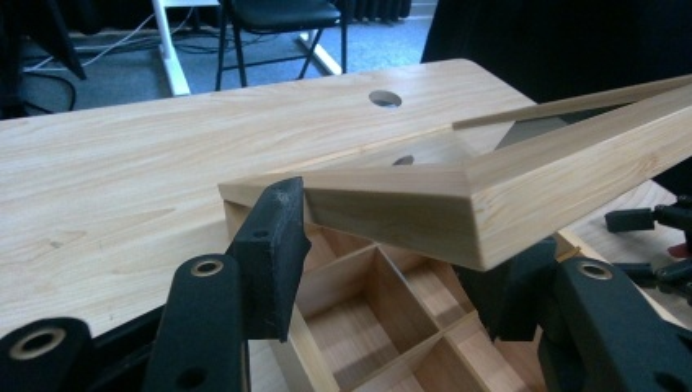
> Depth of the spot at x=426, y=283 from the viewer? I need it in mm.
302 millimetres
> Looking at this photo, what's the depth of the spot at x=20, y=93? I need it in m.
1.231 metres
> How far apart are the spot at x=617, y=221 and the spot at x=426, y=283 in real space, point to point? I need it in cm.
24.3 centimetres
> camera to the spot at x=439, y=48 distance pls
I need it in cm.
151.9 centimetres
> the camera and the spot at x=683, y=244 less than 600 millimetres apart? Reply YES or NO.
YES
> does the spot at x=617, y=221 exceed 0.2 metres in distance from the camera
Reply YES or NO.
YES
